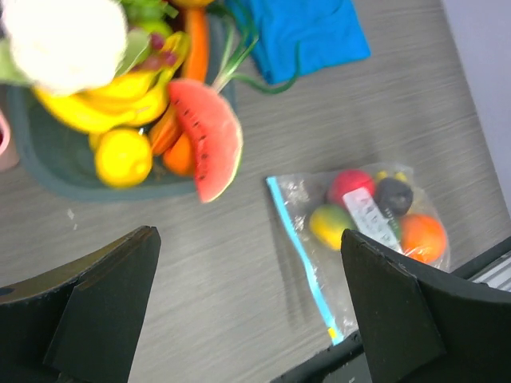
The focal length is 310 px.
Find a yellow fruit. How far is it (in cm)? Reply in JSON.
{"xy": [123, 157], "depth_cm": 37.4}
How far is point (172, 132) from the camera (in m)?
0.401
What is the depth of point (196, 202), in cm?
46.6
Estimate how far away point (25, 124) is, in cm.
33.4
